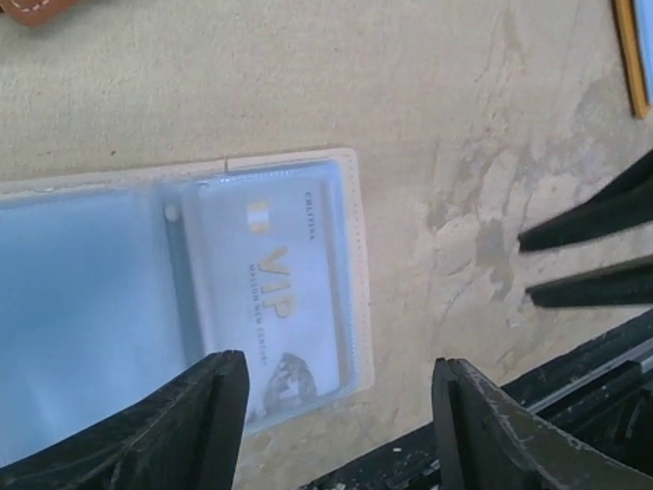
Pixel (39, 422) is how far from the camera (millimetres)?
Approximately 183 mm.
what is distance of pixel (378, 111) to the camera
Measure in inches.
Approximately 10.1 in.
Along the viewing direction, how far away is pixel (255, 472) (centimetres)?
Approximately 23.5 cm.
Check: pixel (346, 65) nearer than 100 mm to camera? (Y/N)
N.
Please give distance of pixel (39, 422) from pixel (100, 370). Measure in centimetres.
Approximately 2.2 cm.
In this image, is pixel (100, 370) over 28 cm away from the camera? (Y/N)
N.
